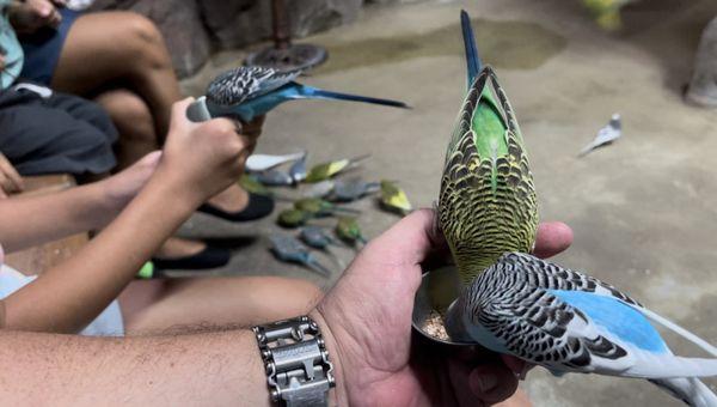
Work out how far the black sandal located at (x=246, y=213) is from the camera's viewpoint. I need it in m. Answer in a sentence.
Judging by eye, the black sandal located at (x=246, y=213) is 2.09 meters from the camera.
